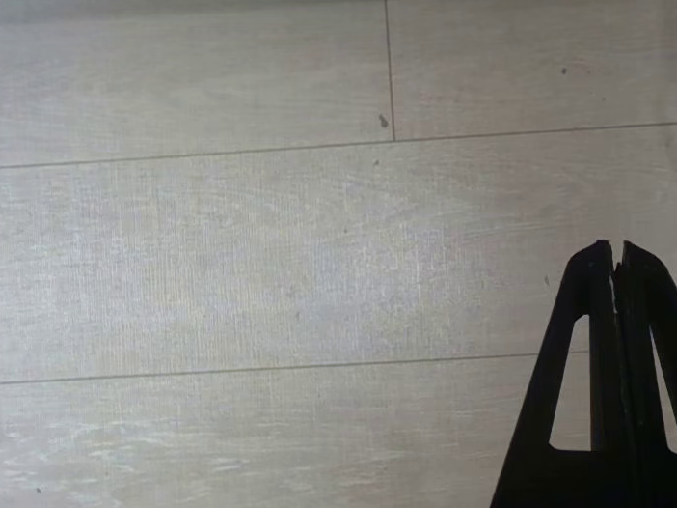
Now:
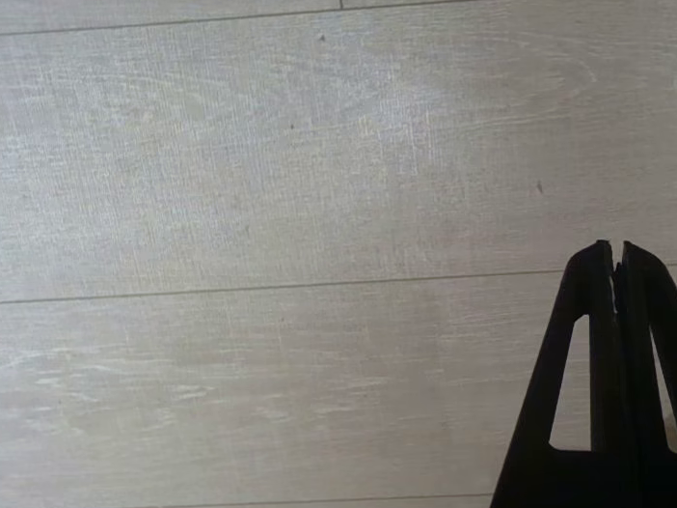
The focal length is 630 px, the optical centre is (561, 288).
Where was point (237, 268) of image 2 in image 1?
[285, 349]
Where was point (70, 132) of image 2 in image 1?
[164, 234]
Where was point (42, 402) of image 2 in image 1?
[90, 473]
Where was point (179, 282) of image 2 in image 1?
[233, 361]
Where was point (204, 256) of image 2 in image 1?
[258, 338]
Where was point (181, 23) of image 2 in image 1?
[267, 151]
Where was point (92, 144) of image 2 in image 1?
[180, 243]
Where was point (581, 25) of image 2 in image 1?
[580, 154]
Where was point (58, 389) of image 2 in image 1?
[107, 461]
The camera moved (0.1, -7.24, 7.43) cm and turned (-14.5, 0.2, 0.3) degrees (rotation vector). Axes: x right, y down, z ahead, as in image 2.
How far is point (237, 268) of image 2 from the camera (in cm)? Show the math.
Match in image 1: (285, 349)
Lens distortion: small
Corrected for the turn = (285, 349) rotated by (14.5, -0.2, -0.3) degrees = (280, 190)
Disparity in y = 190 - 268 = -78 px
Pixels from centre = 190 - 288 = -98 px
Depth = (focal length * move down - pixels from centre * move ahead) / disparity = (630 * (-7.24) - (-98) * 7.43) / (-78) = (-4561.2 - (-728.14)) / (-78) = -3833.06 / (-78) = 49.1 cm
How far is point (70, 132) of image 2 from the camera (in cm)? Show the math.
Match in image 1: (164, 234)
Lens distortion: too large to triangulate
Depth ~ 45.8 cm
